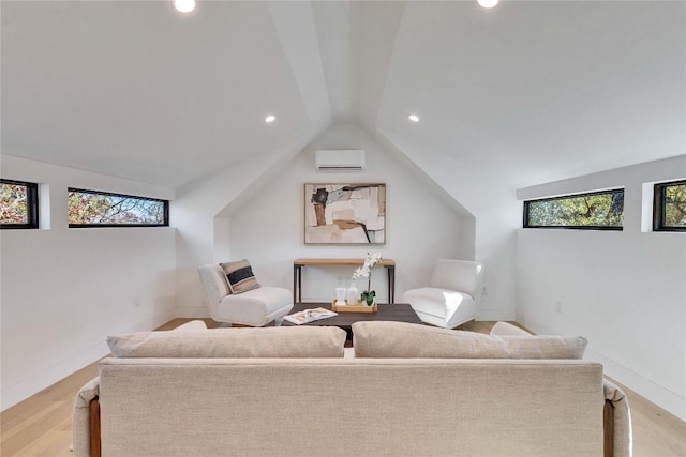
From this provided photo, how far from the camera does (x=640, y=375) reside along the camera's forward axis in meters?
2.34

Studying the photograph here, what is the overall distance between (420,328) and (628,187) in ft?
7.64

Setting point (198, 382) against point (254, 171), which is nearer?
point (198, 382)

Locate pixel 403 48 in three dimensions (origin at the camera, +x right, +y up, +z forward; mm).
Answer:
(418, 1242, 2248)

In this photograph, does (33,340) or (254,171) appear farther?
(254,171)

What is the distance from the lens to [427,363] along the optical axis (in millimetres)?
1182

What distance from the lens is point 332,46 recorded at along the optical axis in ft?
8.41

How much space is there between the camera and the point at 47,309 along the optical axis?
2441 mm

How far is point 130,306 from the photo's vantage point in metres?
3.37

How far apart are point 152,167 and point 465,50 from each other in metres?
3.05

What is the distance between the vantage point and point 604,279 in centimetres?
271

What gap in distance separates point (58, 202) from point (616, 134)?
4175 millimetres

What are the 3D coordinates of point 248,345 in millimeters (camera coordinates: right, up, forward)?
(-366, -451, 1257)

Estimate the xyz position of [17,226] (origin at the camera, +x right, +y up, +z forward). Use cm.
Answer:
(-232, 2, 232)

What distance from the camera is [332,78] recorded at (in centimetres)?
314

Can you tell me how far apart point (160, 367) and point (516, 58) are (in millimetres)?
2425

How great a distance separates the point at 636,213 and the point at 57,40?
3753mm

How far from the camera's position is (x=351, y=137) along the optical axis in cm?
456

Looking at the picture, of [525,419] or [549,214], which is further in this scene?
[549,214]

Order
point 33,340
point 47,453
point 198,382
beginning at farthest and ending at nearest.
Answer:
point 33,340
point 47,453
point 198,382

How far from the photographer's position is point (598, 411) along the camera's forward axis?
1.17m

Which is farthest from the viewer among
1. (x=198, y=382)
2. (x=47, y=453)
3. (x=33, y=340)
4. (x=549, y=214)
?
(x=549, y=214)

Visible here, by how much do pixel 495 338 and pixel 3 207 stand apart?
311 centimetres
